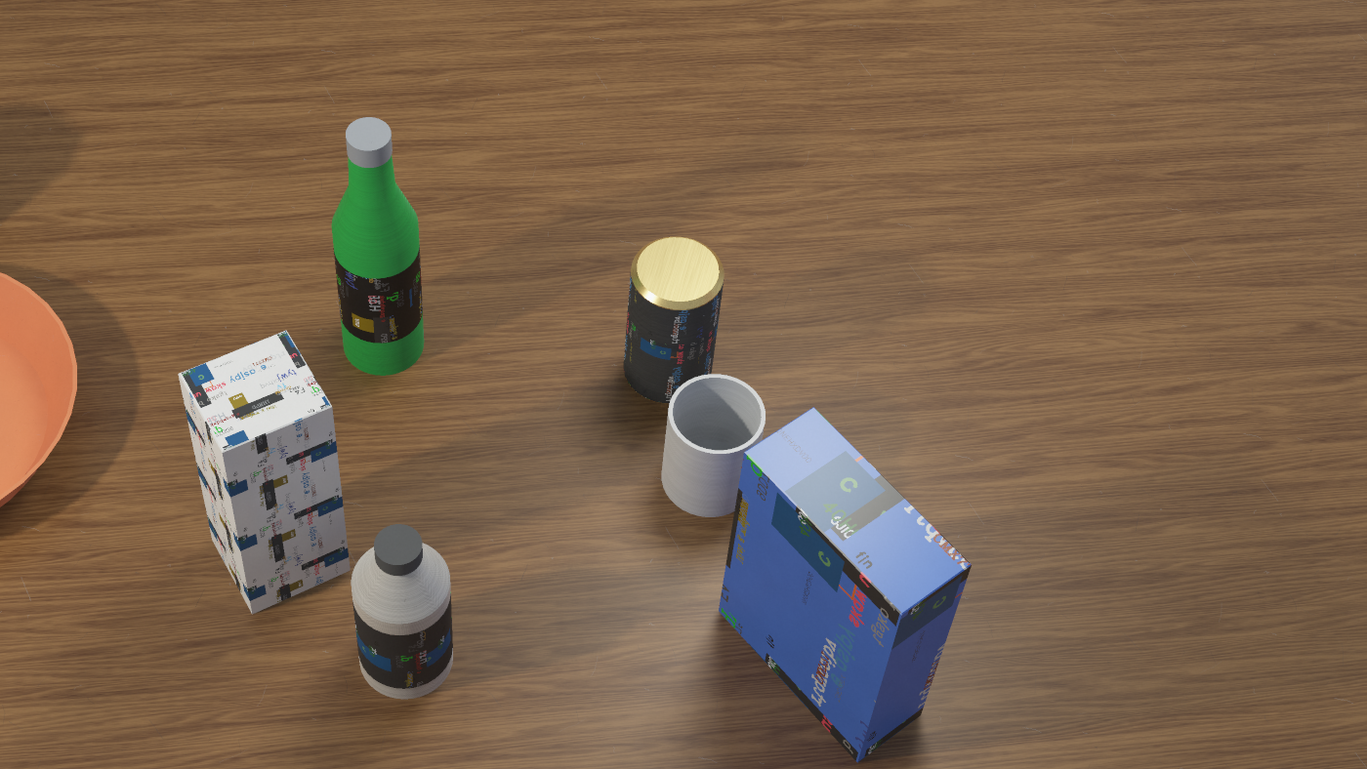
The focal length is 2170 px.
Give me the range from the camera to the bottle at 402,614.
137 centimeters or so.

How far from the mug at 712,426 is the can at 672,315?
I'd say 10 centimeters.

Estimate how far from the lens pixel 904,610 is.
Approximately 129 centimeters.

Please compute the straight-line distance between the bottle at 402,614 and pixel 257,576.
Close to 13 centimeters.

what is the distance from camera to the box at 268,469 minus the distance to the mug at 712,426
I'd say -21 centimeters.

